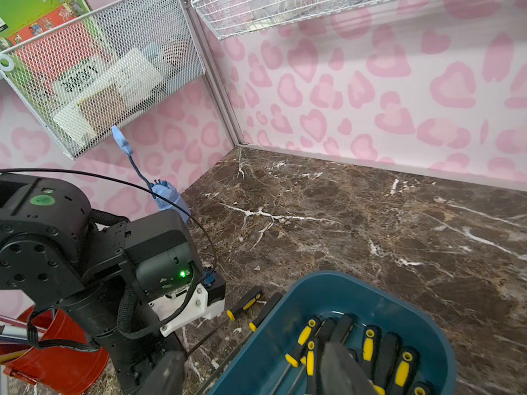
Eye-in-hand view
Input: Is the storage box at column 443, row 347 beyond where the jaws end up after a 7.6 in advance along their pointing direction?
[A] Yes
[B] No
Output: B
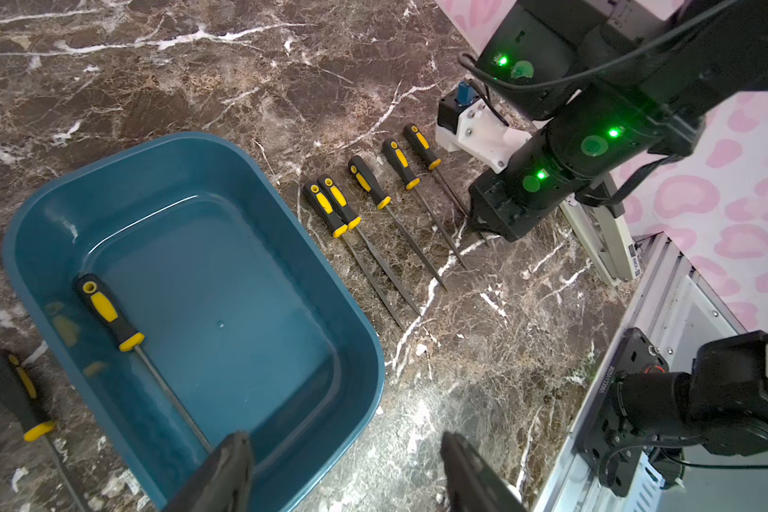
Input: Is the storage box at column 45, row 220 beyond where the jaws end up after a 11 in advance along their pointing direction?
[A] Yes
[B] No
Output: B
